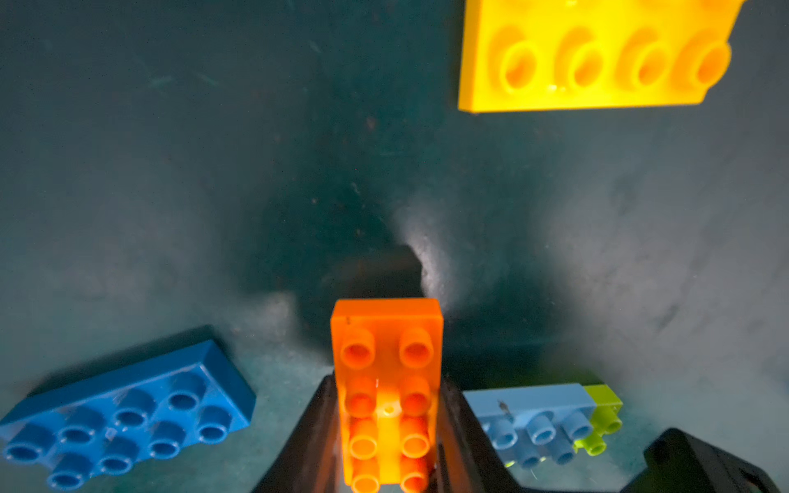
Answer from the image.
> Which way in the image would the orange brick at x=385, y=332 need to slide to cover the light blue brick at x=529, y=410, left or right?
right
> Setting something down next to the orange brick at x=385, y=332 but not between the light blue brick at x=529, y=410 and the orange brick at x=385, y=332, which side of the orange brick at x=385, y=332 should it go, right or left?
left
